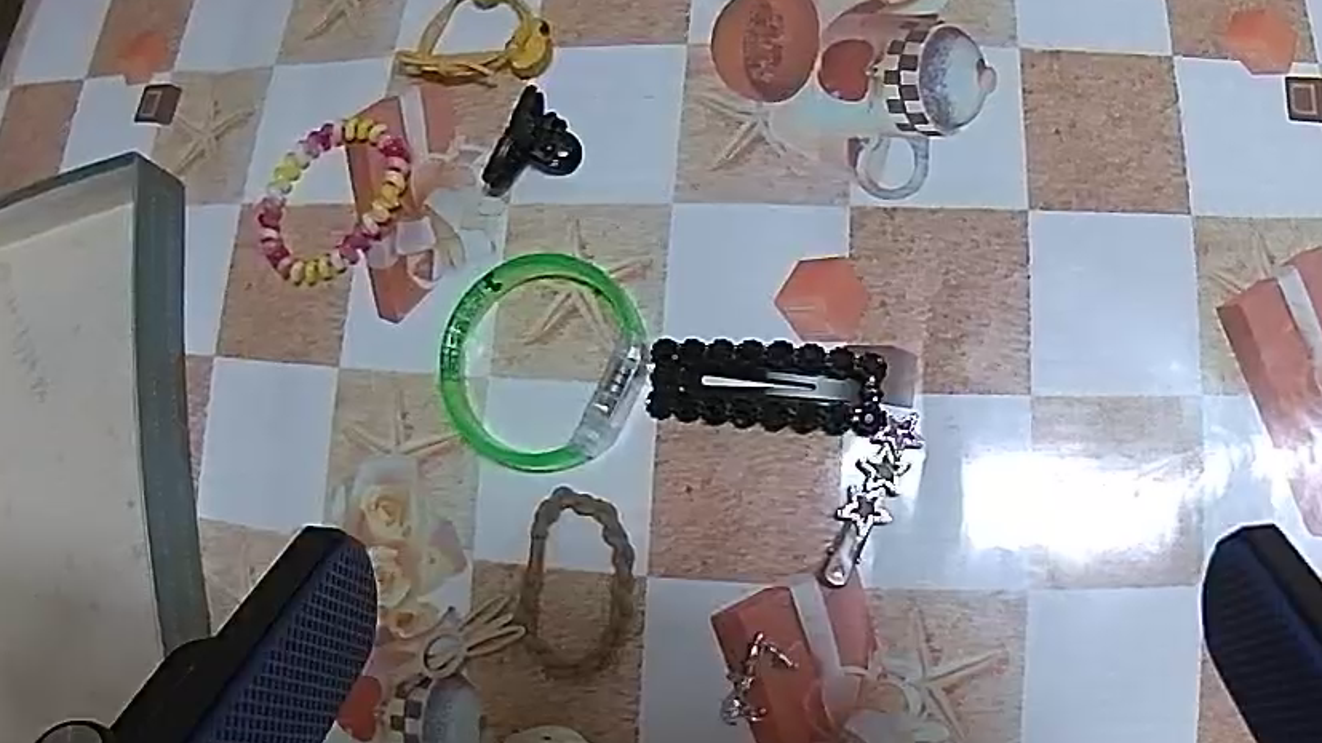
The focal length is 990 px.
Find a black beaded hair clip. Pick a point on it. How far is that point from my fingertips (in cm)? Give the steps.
Where the fingertips would meet: at (795, 529), depth ≈ 12.9 cm
Black beaded hair clip: at (718, 382), depth ≈ 33.2 cm
Forward = object depth − fingertip depth = 33.2 − 12.9 = 20.3 cm
Right of the fingertips ≈ -2.4 cm
Down from the fingertips ≈ 0.6 cm
Total distance = √(forward² + right² + down²) = √(20.3² + (-2.4)² + 0.6²) = 20.5 cm
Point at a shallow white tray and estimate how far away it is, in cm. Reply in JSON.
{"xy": [26, 433], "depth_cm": 33.9}
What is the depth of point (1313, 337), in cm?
31.8
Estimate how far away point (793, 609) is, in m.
0.309
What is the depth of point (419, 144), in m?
0.370
